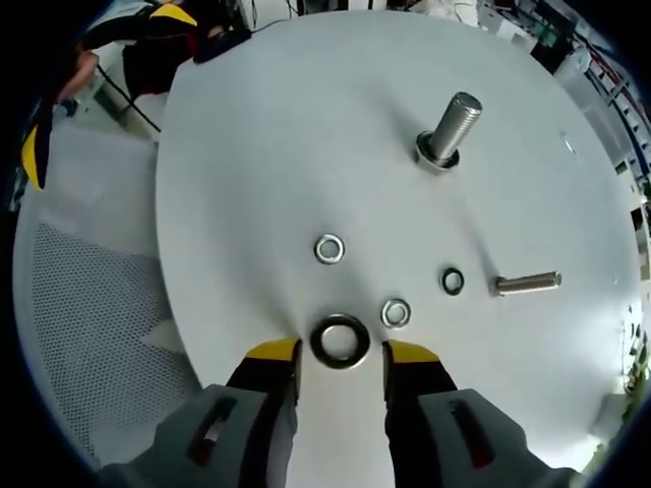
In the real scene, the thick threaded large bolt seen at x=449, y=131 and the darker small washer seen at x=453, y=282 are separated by 9.6 cm, point to point.
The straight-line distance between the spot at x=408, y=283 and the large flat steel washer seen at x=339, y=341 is 5.5 cm.
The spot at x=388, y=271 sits 12.9 cm from the camera.
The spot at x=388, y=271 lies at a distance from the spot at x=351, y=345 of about 5.0 cm.
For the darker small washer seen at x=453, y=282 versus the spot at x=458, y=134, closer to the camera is the spot at x=458, y=134.
